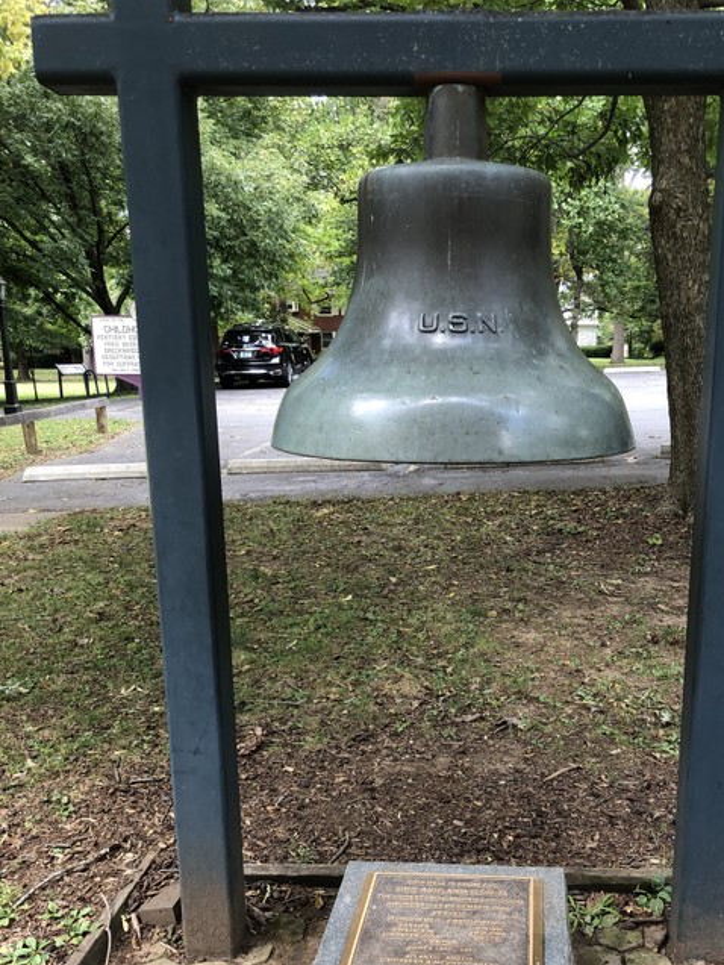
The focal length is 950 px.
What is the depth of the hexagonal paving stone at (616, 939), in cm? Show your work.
Edge pixels: (596, 939), (643, 936)
Physical span ~ 14.5 cm
Span in pixels = sqrt((643 - 596)**2 + (939 - 936)**2) = 47 px
Depth = focal length * physical span / span in pixels = 950 * 14.5 / 47 = 293.1 cm
